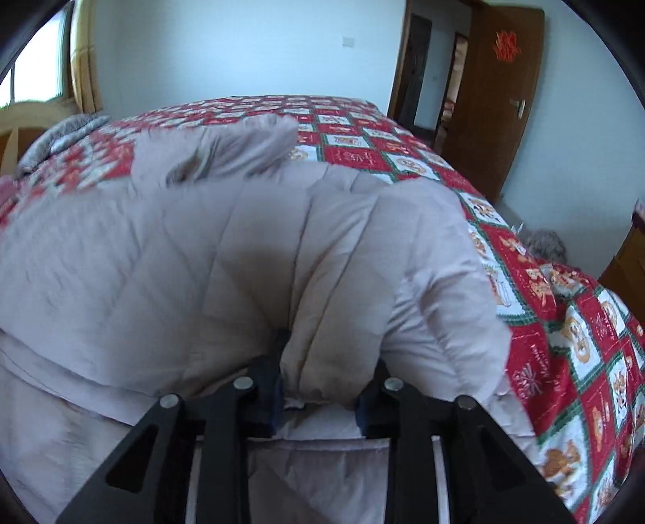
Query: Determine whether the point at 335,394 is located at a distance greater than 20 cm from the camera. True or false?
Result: False.
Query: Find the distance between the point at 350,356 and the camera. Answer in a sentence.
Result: The camera is separated from the point at 350,356 by 9.1 cm.
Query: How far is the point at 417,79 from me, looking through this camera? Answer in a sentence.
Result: The camera's distance to the point at 417,79 comes out to 259.7 cm.
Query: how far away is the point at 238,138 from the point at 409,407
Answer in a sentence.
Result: The straight-line distance between the point at 409,407 and the point at 238,138 is 26.7 cm.
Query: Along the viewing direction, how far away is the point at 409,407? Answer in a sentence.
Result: The camera's distance to the point at 409,407 comes out to 6.3 cm.
